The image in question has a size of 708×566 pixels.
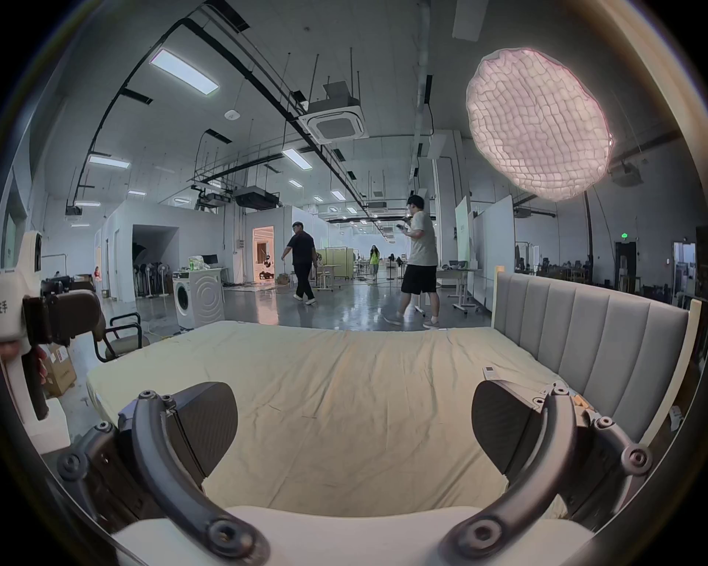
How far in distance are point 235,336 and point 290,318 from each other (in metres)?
2.28

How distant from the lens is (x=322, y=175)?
715.9 cm

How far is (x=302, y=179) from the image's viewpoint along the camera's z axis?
725.5cm

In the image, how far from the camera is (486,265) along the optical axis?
3.23 meters

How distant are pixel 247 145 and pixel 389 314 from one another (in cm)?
679.5

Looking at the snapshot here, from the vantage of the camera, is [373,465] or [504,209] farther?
[504,209]

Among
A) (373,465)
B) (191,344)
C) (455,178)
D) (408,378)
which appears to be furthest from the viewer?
(455,178)

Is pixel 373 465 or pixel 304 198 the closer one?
pixel 373 465

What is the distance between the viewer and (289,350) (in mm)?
946

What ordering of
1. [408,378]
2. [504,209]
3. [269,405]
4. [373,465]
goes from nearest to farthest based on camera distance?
1. [373,465]
2. [269,405]
3. [408,378]
4. [504,209]

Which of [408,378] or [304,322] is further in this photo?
[304,322]

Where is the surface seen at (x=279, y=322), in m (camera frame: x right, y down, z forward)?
(-1.176, 0.618, 3.119)

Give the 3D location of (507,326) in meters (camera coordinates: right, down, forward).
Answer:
(0.829, 0.232, 0.918)

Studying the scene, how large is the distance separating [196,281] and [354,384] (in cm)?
265.0

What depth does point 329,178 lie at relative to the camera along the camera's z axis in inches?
288.32

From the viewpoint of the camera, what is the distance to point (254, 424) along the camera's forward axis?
0.44 metres

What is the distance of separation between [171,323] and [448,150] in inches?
324.43

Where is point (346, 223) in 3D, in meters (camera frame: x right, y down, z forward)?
(-0.279, -2.248, 7.611)

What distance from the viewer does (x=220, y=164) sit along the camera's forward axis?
5.70m

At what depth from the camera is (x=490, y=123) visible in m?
0.76

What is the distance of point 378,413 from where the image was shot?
0.52 m

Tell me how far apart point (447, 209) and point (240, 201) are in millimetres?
6979

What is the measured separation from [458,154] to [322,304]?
6.07m
